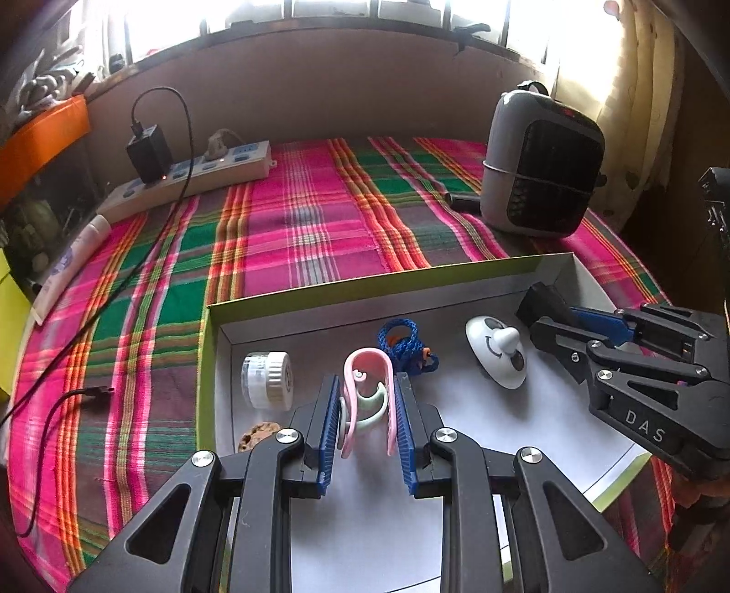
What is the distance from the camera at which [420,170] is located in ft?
1.012

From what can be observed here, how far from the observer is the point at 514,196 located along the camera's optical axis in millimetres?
191

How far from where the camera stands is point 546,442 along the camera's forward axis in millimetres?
117

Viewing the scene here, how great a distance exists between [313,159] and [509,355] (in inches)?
12.60

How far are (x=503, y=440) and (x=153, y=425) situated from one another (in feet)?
0.619

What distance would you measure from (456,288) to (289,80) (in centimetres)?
41.8

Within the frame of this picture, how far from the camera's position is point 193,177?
254 mm

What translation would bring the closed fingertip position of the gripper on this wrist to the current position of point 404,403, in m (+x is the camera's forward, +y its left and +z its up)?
(-0.033, -0.014, 0.001)

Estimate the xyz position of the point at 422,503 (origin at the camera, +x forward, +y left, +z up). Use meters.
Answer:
(0.102, -0.026, -0.086)

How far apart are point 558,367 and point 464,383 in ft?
0.226

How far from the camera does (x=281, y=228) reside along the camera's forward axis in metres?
0.219

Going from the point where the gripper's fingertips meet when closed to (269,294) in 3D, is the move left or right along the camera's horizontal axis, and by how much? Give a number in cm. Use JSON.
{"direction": "left", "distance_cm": 4.5}

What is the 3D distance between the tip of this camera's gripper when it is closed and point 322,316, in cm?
4.3

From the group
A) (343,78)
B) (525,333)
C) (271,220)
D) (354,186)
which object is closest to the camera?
(525,333)

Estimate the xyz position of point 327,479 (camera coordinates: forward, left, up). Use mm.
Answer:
(71, 11, -50)

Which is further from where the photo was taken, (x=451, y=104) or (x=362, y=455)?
(x=451, y=104)

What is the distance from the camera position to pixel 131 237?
222mm

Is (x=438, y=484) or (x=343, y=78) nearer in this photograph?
(x=438, y=484)

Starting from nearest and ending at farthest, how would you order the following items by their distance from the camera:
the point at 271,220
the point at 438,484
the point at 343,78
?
the point at 438,484 < the point at 271,220 < the point at 343,78

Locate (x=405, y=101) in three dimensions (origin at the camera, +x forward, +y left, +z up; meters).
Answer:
(0.386, -0.070, 0.362)

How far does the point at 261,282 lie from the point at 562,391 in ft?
0.678

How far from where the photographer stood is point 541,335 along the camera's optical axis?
0.139 m

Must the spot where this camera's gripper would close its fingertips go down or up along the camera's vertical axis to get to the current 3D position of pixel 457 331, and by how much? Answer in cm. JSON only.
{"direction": "up", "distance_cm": 2.2}

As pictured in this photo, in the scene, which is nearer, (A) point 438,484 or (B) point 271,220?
(A) point 438,484

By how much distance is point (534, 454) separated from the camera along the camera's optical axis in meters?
0.064

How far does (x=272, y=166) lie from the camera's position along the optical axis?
0.993 ft
